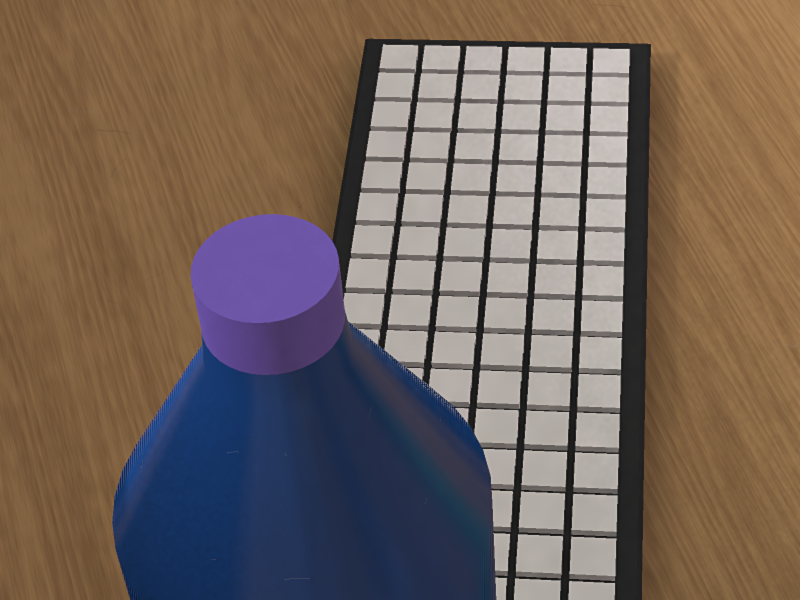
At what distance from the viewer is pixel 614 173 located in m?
0.83

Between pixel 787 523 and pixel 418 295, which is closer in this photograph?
pixel 787 523

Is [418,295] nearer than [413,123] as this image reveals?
Yes

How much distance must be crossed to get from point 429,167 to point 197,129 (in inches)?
4.60

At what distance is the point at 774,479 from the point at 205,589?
0.36 m

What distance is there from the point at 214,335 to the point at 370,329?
0.38m

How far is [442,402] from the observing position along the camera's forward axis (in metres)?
0.46

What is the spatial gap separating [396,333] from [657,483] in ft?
0.39

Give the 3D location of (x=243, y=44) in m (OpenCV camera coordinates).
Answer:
(-0.073, -0.120, 0.922)

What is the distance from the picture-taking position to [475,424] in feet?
2.43

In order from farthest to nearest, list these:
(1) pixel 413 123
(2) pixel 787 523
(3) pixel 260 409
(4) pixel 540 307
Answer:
(1) pixel 413 123
(4) pixel 540 307
(2) pixel 787 523
(3) pixel 260 409

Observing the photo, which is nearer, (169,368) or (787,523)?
(787,523)

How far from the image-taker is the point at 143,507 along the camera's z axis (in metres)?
0.44

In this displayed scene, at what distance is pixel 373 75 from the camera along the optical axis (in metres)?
0.88

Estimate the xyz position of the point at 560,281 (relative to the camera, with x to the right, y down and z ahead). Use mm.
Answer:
(64, -7, 787)

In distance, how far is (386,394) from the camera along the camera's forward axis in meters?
0.42

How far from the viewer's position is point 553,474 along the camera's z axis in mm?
723

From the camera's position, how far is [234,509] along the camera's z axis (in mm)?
414

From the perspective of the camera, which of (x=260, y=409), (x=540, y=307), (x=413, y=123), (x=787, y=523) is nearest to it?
(x=260, y=409)

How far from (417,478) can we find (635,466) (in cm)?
31.3

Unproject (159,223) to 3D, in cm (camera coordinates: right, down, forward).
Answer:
(-10.4, -3.3, 84.6)

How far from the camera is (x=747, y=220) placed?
0.83 metres

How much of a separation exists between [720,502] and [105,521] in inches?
9.08
